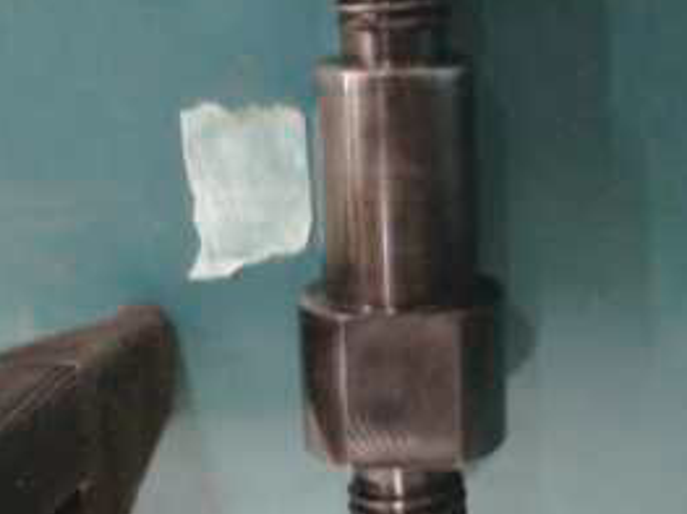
Question: What's the distance from my viewpoint to the shaft at (398,228) (millimetres)? Number only.
Answer: 159

Question: how far past the spot at (419,95) is the spot at (233,489), depth-wise
(in millimetres) Number only.
Answer: 26

Question: depth of the spot at (6,92)
(in millimetres) Number only.
Answer: 170

Question: Estimate the camera's range to the spot at (630,50). (in millimetres) Number only.
Answer: 166

Question: How far off is the spot at (630,50) from the shaft at (398,228) (millimetres)? Number only.
Answer: 30

Question: What's the z-distance of the spot at (620,418) from the camera (millimetres)? Number only.
Answer: 178

Question: Along the viewing direction, how far away is the spot at (158,262) (millimetres)? Number only.
Answer: 175

